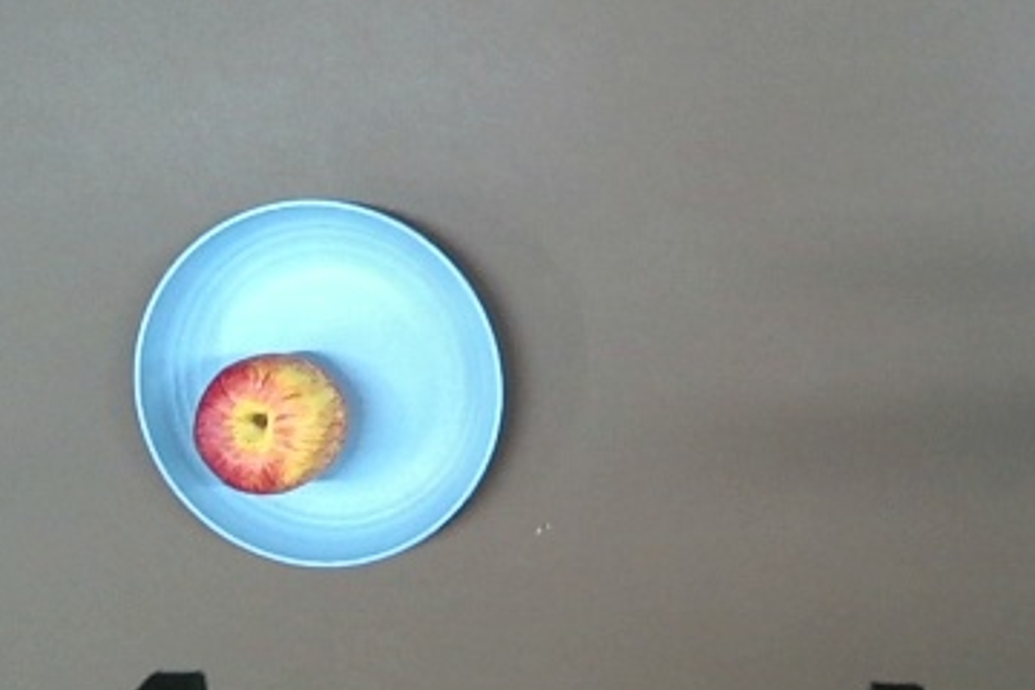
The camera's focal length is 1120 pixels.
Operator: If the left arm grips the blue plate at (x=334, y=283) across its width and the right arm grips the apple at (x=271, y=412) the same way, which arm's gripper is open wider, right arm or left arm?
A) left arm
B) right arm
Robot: A
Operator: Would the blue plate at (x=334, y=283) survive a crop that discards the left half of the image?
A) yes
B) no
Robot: B
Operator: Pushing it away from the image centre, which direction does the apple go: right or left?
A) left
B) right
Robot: A
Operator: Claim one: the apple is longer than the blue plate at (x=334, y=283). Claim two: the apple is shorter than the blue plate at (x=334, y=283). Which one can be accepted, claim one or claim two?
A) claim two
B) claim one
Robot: A
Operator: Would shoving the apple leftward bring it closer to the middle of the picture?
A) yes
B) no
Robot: B
